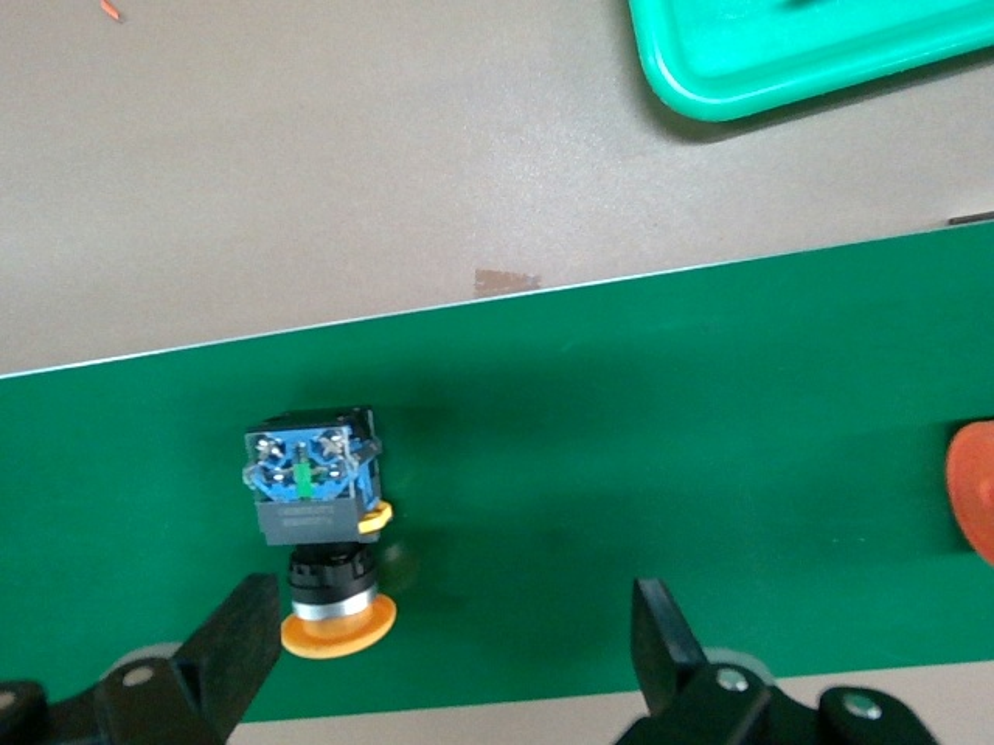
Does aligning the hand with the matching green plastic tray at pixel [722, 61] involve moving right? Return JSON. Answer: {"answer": true}
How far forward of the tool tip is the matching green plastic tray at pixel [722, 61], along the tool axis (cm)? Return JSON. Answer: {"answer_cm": 10.1}
